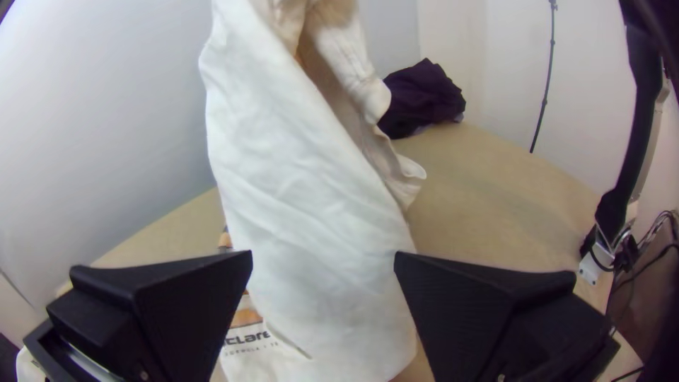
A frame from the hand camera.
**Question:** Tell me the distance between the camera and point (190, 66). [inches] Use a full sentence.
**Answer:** From the viewpoint of this photo, point (190, 66) is 17.8 in away.

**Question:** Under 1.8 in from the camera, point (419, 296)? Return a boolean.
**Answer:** False

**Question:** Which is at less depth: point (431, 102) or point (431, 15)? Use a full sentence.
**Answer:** Of the two, point (431, 102) and point (431, 15), the one nearest the camera is point (431, 102).

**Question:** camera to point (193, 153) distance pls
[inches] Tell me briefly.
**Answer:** Point (193, 153) sits 22.0 in from the camera.

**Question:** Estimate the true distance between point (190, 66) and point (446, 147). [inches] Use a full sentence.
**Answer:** In the real scene, point (190, 66) and point (446, 147) are separated by 24.8 in, point to point.

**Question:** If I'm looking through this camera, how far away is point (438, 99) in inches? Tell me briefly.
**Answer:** The depth at point (438, 99) is 20.6 in.

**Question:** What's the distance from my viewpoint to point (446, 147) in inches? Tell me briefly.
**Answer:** From the lens, point (446, 147) is about 20.1 in away.

